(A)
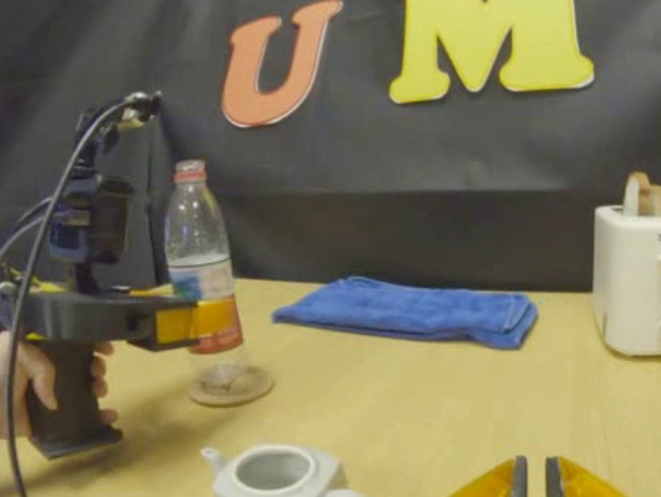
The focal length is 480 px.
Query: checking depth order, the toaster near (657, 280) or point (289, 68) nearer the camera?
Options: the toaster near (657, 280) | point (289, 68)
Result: the toaster near (657, 280)
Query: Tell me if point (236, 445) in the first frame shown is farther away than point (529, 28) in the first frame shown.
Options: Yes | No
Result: No
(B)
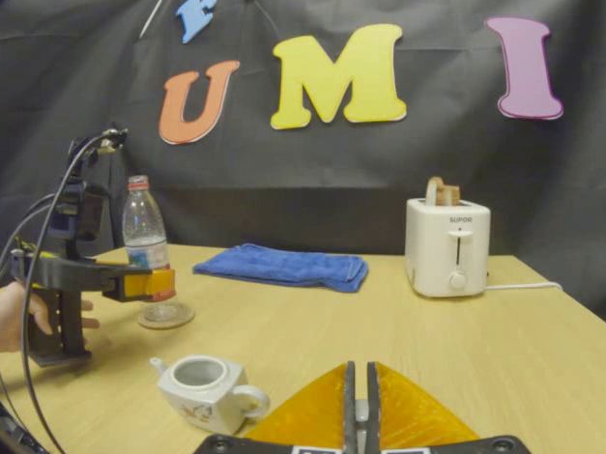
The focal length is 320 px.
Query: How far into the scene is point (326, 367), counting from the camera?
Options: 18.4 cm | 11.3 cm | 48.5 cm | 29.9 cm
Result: 29.9 cm
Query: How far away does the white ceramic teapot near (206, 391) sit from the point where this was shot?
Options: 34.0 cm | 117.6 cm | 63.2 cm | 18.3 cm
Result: 18.3 cm
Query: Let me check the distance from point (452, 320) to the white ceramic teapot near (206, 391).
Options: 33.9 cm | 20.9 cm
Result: 33.9 cm
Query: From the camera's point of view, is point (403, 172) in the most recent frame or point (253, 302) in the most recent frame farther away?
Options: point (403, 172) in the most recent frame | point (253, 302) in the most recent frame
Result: point (403, 172) in the most recent frame
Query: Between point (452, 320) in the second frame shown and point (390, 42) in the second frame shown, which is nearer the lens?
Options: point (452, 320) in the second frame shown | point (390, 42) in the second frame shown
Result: point (452, 320) in the second frame shown
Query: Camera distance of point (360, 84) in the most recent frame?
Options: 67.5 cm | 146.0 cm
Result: 67.5 cm
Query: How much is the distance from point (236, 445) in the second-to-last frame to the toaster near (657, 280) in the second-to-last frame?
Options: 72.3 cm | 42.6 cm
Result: 42.6 cm
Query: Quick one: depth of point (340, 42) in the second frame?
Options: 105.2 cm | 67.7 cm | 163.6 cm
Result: 67.7 cm
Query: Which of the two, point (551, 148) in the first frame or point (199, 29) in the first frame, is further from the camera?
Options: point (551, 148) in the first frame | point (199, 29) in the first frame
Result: point (199, 29) in the first frame
